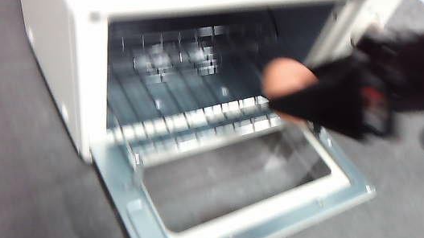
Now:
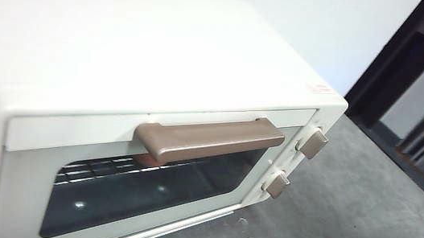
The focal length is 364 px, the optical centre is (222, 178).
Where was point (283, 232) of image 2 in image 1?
hidden
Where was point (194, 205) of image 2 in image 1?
[252, 100]
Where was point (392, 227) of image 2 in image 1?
out of view
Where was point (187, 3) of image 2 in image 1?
out of view
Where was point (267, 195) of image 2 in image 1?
hidden
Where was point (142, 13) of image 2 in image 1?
out of view
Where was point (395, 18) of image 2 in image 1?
out of view
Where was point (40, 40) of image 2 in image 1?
out of view
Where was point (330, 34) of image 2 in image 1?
out of view
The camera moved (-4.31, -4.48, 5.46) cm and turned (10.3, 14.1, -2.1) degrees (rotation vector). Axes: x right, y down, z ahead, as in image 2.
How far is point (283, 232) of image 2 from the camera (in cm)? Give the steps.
Match in image 1: hidden, so can't triangulate
Depth ≈ 54.6 cm
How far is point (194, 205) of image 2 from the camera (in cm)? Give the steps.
Match in image 1: (252, 100)
Lens distortion: small
Corrected for the turn = (252, 100) rotated by (-10.3, -14.1, 2.1) degrees = (164, 166)
Shift in y = 166 − 205 = -39 px
Pixels from centre = 166 − 178 = -12 px
Depth = (focal length × move down − pixels from centre × move ahead) / shift = (364 × (-4.48) − (-12) × 5.46) / (-39) = (-1630.72 − (-65.52)) / (-39) = -1565.2 / (-39) = 40.1 cm
